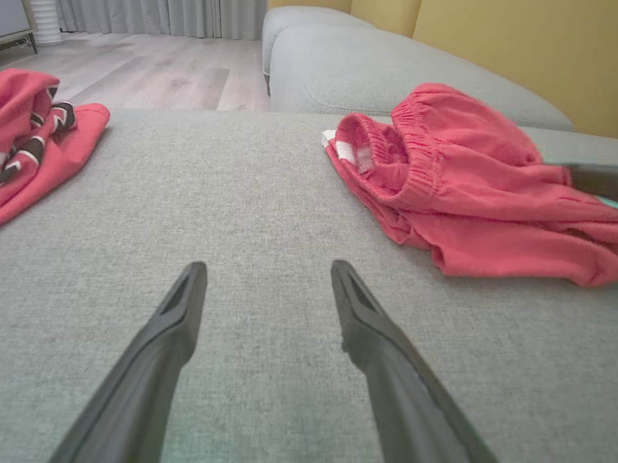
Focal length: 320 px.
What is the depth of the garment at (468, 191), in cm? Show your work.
Physical span ≈ 17.6 cm
Endpoints: (350, 113), (607, 283)
Span in the image = √((607 − 350)² + (283 − 113)²) = 308 px
Depth = focal length × physical span / span in the image = 320 × 17.6 / 308 = 18.3 cm
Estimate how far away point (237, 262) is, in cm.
17.1
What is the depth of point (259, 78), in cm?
196.4
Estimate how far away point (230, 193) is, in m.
0.217
